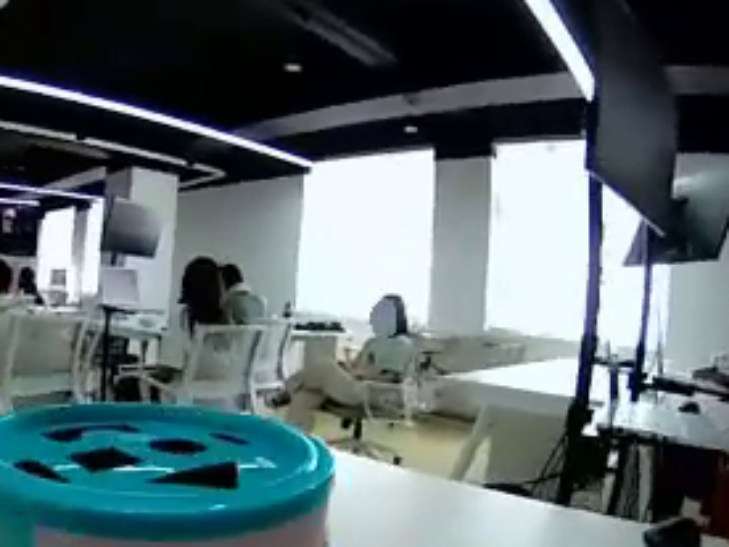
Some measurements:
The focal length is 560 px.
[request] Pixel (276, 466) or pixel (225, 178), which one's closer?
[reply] Pixel (276, 466)
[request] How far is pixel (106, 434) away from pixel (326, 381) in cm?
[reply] ~302 centimeters
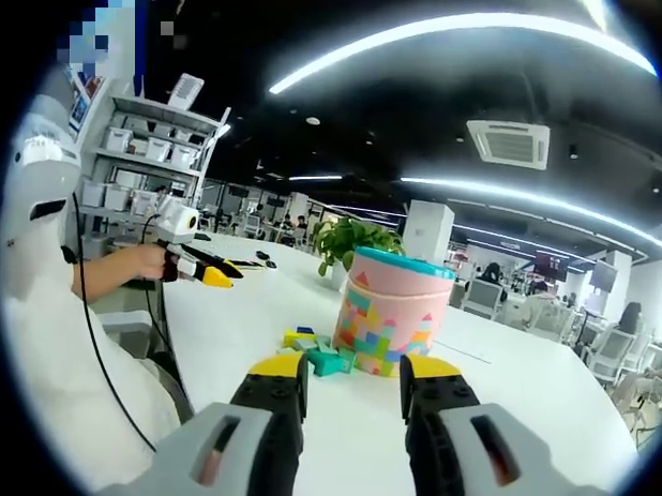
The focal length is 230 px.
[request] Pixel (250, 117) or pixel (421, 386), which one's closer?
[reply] Pixel (421, 386)
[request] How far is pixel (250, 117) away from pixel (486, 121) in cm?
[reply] ~373 centimeters
